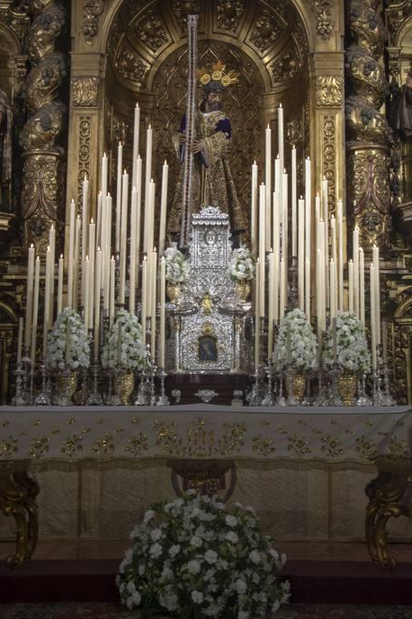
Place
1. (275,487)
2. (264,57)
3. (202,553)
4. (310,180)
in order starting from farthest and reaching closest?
1. (264,57)
2. (310,180)
3. (275,487)
4. (202,553)

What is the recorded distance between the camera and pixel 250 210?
1001cm

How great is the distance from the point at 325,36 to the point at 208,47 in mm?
1812

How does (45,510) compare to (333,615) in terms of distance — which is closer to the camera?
(333,615)

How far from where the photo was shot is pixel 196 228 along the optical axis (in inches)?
351

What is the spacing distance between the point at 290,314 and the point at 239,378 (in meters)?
1.15

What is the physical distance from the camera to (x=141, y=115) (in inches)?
413

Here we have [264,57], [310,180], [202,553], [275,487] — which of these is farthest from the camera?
[264,57]

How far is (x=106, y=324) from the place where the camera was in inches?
316

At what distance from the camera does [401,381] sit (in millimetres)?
9077

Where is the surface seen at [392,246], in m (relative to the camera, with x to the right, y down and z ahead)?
(2.01, -0.67, 9.36)

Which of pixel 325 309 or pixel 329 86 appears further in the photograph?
pixel 329 86

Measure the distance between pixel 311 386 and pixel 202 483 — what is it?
2.30 m

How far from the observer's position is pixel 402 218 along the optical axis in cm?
906

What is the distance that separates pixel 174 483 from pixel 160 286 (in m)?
2.05

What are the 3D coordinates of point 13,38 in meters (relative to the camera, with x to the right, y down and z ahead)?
(-2.23, -3.13, 9.93)

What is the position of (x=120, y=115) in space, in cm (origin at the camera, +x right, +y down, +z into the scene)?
(-101, -231, 1028)

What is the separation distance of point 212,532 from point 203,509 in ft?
0.68

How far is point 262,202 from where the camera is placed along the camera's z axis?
7699mm

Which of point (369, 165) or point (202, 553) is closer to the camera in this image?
point (202, 553)

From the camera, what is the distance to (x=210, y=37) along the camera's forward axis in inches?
421

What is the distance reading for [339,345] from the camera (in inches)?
293

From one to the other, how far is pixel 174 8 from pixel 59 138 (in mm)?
2368
